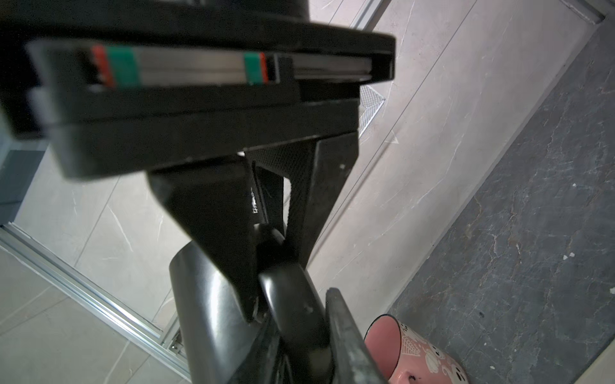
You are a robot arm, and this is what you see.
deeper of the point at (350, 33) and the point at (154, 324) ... point at (154, 324)
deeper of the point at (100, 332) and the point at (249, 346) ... point at (100, 332)
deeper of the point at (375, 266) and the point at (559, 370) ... point at (375, 266)
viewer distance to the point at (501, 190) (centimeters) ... 42.0
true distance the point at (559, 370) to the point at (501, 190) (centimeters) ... 28.0
